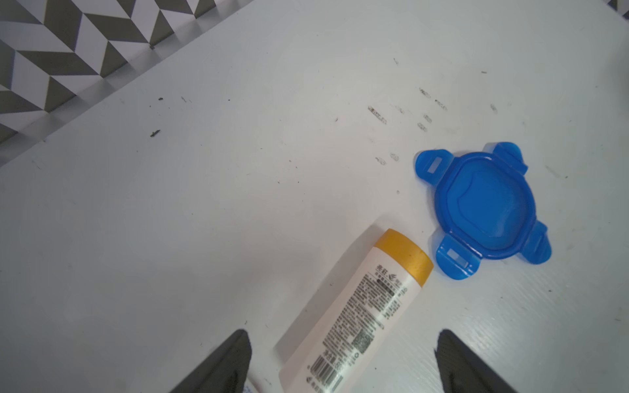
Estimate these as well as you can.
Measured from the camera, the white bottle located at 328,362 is 136mm away.
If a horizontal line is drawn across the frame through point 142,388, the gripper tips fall above it.
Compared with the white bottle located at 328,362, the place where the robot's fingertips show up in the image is higher.
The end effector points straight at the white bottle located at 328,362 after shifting 4mm left and 51mm down.
